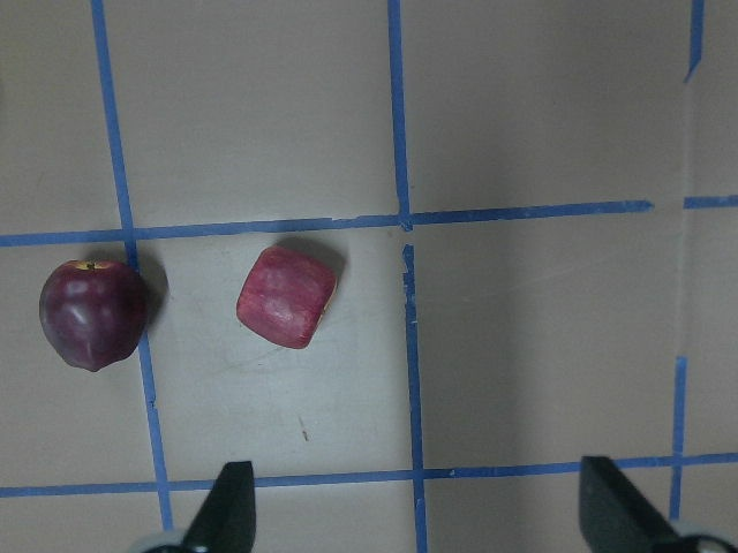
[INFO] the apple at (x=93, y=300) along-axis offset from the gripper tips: 25.1 cm
